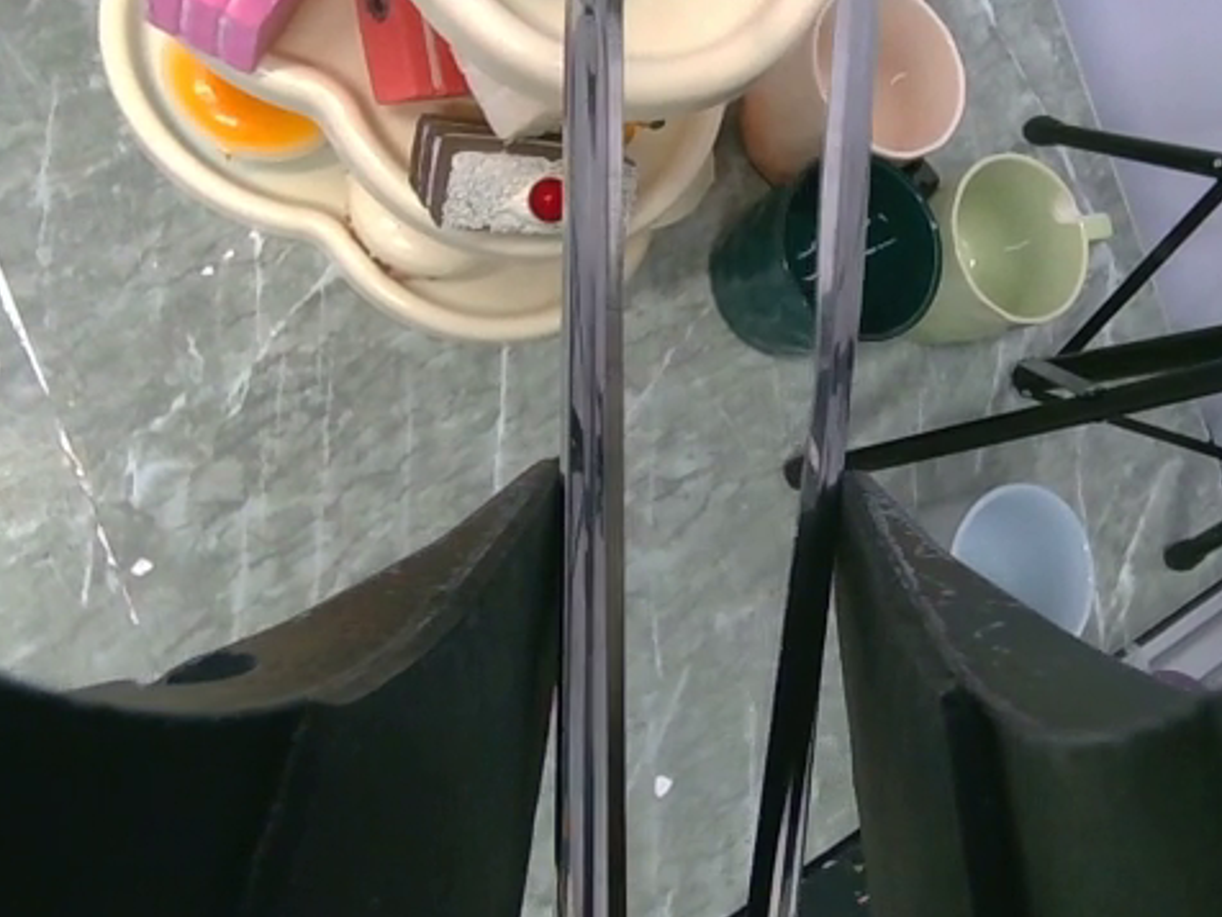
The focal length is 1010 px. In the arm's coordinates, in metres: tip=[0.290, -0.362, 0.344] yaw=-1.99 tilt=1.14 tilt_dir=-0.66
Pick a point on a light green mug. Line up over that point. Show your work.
Light green mug: pixel (1020, 240)
Where the gripper would land: (377, 538)
Offset right in the image ≈ 0.300 m
Offset up in the image ≈ 0.164 m
Image right, in the arm's axes = (cos(yaw), sin(yaw)) = (cos(-1.99), sin(-1.99)) = (-0.407, -0.913)
Image up, in the arm's axes = (-sin(yaw), cos(yaw)) = (0.913, -0.407)
Move = offset right * image right + offset up * image up = 0.300 * (-0.407, -0.913) + 0.164 * (0.913, -0.407) = (0.028, -0.341) m
Goal = tip + move = (0.290, -0.362) + (0.028, -0.341) = (0.318, -0.703) m
Distance to move = sqrt(0.028^2 + (-0.341)^2) = 0.342 m
Already lined up (within 0.02 m)? 0.342 >= 0.02, so no
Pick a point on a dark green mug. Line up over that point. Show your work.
Dark green mug: pixel (763, 260)
Where the gripper would land: (377, 538)
Offset right in the image ≈ 0.148 m
Offset up in the image ≈ 0.130 m
Image right, in the arm's axes = (cos(yaw), sin(yaw)) = (cos(-1.99), sin(-1.99)) = (-0.407, -0.913)
Image up, in the arm's axes = (-sin(yaw), cos(yaw)) = (0.913, -0.407)
Move = offset right * image right + offset up * image up = 0.148 * (-0.407, -0.913) + 0.130 * (0.913, -0.407) = (0.058, -0.188) m
Goal = tip + move = (0.290, -0.362) + (0.058, -0.188) = (0.348, -0.550) m
Distance to move = sqrt(0.058^2 + (-0.188)^2) = 0.197 m
Already lined up (within 0.02 m)? 0.197 >= 0.02, so no
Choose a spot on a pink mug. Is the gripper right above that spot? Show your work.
Pink mug: pixel (917, 68)
Where the gripper would land: (377, 538)
Offset right in the image ≈ 0.229 m
Offset up in the image ≈ 0.241 m
Image right, in the arm's axes = (cos(yaw), sin(yaw)) = (cos(-1.99), sin(-1.99)) = (-0.407, -0.913)
Image up, in the arm's axes = (-sin(yaw), cos(yaw)) = (0.913, -0.407)
Move = offset right * image right + offset up * image up = 0.229 * (-0.407, -0.913) + 0.241 * (0.913, -0.407) = (0.127, -0.307) m
Goal = tip + move = (0.290, -0.362) + (0.127, -0.307) = (0.417, -0.669) m
Distance to move = sqrt(0.127^2 + (-0.307)^2) = 0.332 m
Lined up (within 0.02 m)? 0.332 >= 0.02, so no
